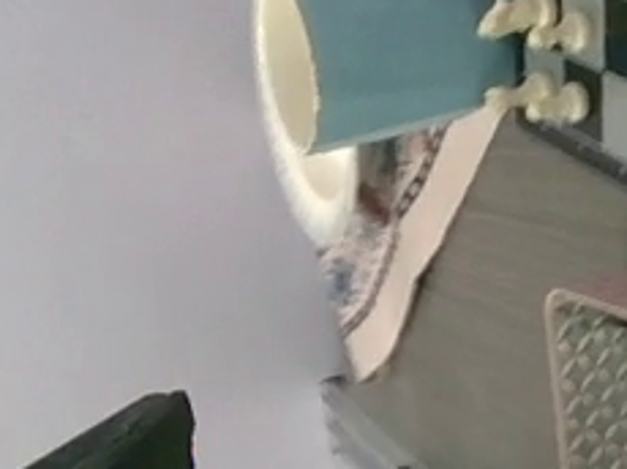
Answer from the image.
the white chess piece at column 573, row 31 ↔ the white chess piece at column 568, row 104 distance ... 3.2 centimetres.
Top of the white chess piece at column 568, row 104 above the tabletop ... 3.5 centimetres.
